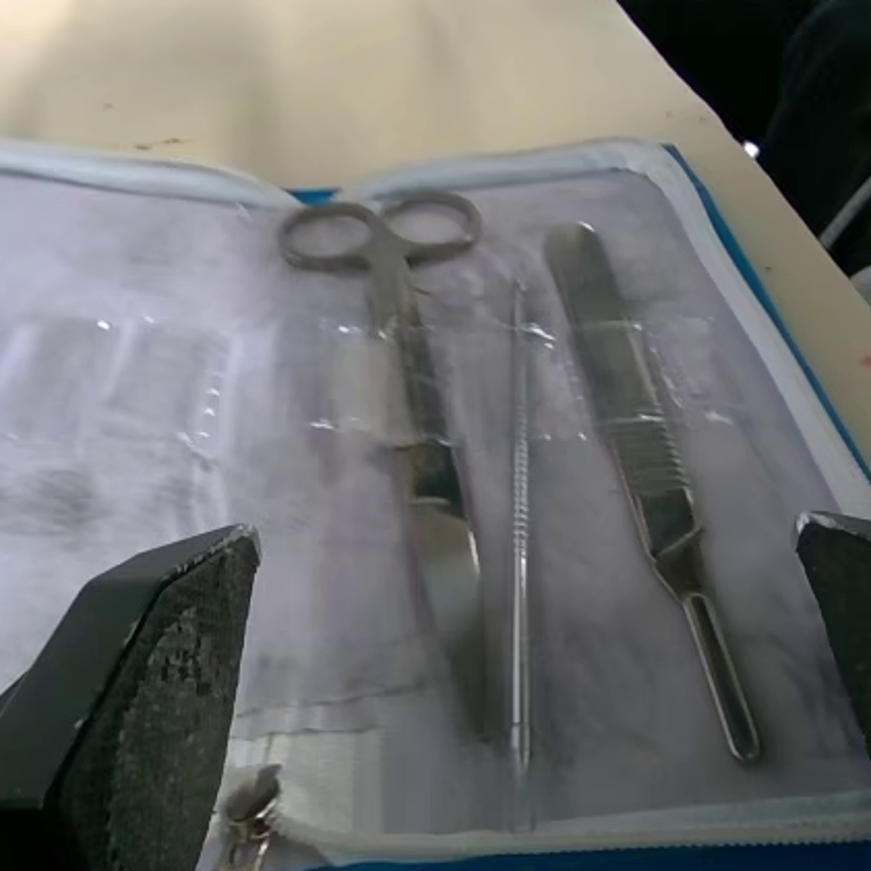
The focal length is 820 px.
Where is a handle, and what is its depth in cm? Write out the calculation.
Location: (725, 683)
Endpoints: (694, 592), (751, 762)
Size in the image = √((751 − 694)² + (762 − 592)²) = 179 px
Actual size ≈ 2.3 cm
Distance from the camera = focal length × actual size / size in the image = 820 × 2.3 / 179 = 10.5 cm
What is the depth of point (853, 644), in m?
0.087
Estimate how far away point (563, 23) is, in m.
0.281
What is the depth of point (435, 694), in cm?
10.2
